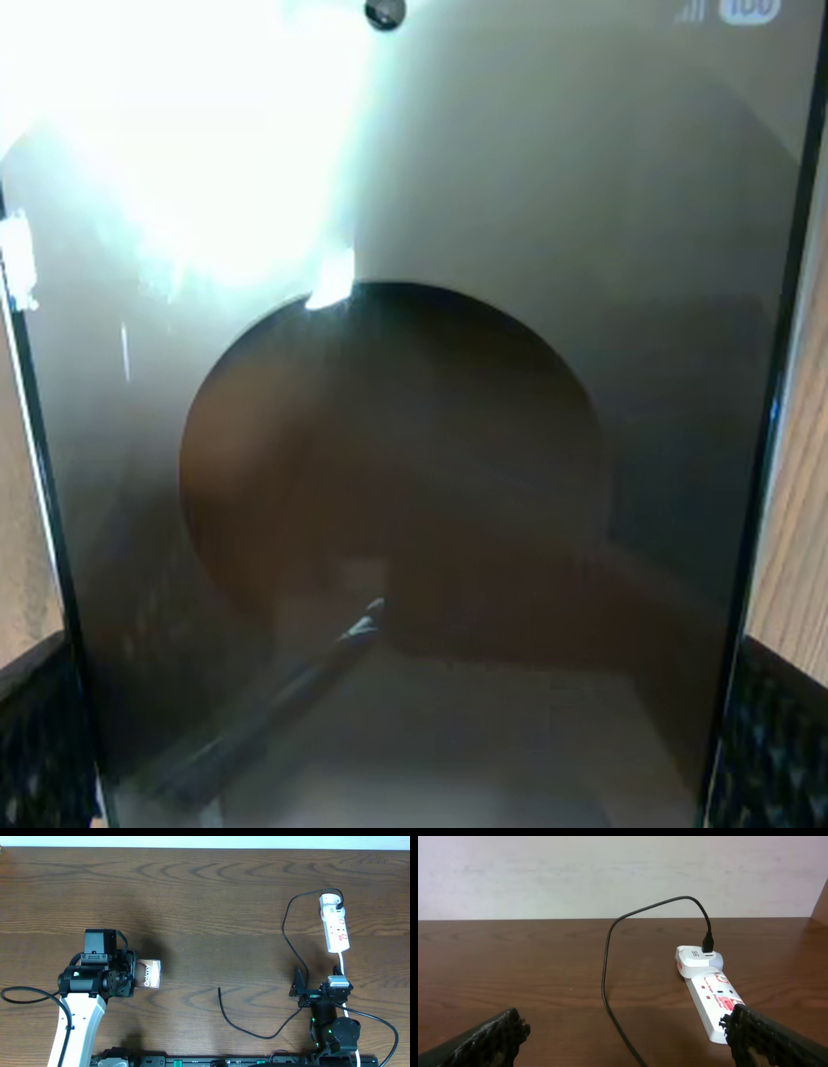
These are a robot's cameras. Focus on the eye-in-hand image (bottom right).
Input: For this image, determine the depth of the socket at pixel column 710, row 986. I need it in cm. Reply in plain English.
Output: The socket at pixel column 710, row 986 appears at a camera distance of 31.7 cm.
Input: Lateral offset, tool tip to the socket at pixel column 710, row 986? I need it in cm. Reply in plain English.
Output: Seen from the wrist camera, the socket at pixel column 710, row 986 is offset from the fingertips by 13.4 cm to the right.
